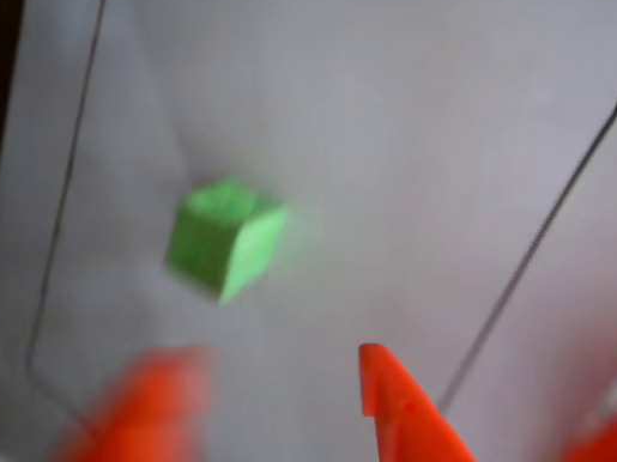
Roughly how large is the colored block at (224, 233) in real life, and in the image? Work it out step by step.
Physical size ≈ 5.2 cm
Edge pixels: (198, 285), (248, 186)
Apparent size = √((248 - 198)² + (285 - 186)²) = 111 px
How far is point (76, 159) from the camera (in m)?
0.221
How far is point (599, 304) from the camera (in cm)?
17.7
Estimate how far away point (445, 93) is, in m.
0.172
